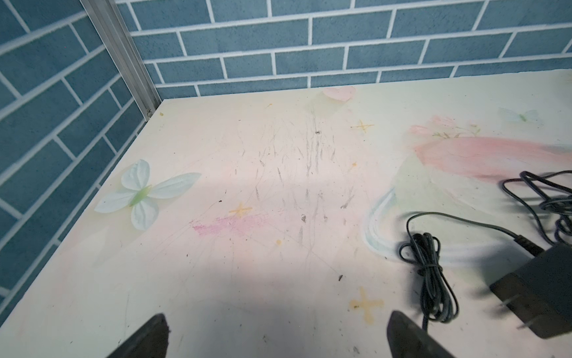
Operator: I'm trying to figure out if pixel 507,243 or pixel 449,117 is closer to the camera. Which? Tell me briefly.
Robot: Pixel 507,243, I think.
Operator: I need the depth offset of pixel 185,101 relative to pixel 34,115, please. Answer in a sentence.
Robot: It's 15.0 cm deeper.
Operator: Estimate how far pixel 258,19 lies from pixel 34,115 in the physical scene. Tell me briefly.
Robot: About 32.3 cm apart.
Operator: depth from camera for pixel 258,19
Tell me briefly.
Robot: Estimated at 36.8 cm.
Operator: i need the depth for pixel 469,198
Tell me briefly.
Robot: Estimated at 22.3 cm.
